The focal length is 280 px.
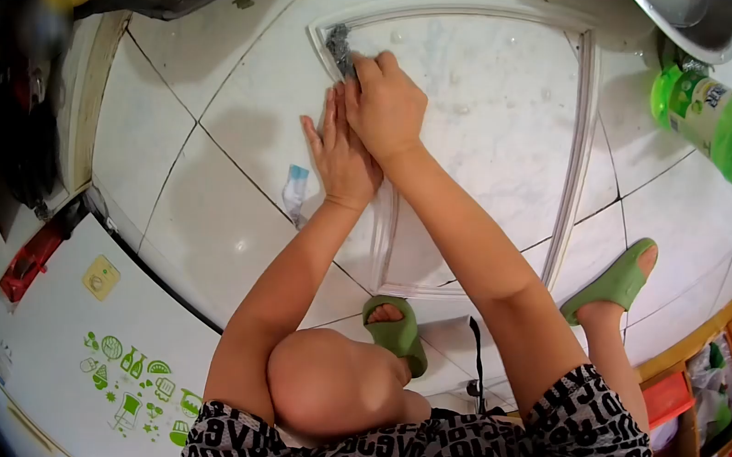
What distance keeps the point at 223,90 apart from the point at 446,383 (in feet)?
3.133

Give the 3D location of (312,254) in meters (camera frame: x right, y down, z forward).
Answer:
(-0.067, 0.033, 0.353)

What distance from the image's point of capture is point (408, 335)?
1.818 feet

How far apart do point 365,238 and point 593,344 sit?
481 mm

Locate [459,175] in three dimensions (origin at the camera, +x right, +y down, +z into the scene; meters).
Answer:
(0.128, -0.072, 0.370)

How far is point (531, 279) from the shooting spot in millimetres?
252

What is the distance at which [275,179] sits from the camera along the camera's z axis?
0.434 m

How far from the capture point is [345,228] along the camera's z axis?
379mm

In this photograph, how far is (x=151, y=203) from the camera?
0.544m

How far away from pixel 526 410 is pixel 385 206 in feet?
1.071

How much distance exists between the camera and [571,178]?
32.4cm

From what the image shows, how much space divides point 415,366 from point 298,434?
42.2 centimetres

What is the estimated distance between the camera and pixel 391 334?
0.549m

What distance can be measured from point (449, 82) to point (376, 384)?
0.347m

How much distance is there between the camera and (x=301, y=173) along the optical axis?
1.370 ft

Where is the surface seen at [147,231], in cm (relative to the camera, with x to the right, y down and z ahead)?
(-60.6, 1.7, 61.5)

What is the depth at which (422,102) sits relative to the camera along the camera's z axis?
0.280m
